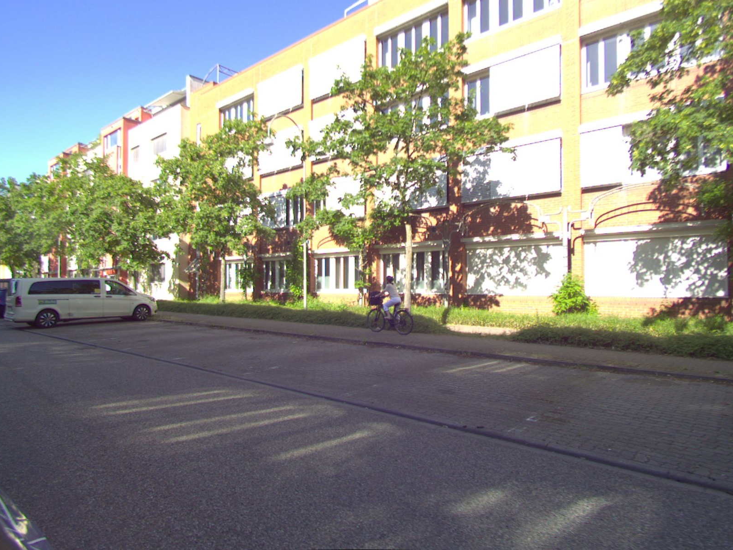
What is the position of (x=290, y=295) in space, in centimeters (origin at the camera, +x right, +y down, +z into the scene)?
(-405, 106, 2423)

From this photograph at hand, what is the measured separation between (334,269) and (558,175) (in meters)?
12.0

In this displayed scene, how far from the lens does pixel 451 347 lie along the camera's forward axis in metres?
10.7

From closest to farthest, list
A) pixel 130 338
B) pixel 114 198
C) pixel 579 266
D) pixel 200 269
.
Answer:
pixel 130 338
pixel 579 266
pixel 114 198
pixel 200 269

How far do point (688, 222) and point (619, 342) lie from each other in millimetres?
5885

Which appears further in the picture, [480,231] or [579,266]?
[480,231]

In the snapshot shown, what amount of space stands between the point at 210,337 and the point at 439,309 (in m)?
8.97

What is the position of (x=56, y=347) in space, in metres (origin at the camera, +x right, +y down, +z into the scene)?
(-8.27, 1.86, 12.10)

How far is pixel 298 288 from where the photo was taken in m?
24.0

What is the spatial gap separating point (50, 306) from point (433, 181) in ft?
49.5

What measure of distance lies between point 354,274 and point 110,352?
1371cm

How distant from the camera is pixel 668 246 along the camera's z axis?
48.1ft

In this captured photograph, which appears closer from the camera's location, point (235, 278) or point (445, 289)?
point (445, 289)

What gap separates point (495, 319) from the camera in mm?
16574

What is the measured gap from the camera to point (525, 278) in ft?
57.7

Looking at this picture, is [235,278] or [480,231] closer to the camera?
[480,231]

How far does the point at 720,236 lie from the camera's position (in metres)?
13.8

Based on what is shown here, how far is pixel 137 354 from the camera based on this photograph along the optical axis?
10667mm

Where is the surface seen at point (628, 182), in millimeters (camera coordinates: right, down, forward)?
(8695, -2981, 15239)

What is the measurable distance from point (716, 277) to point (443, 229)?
9.48 metres

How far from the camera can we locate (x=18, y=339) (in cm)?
1389

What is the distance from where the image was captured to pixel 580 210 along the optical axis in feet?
50.8

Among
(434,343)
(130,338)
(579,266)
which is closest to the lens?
(434,343)
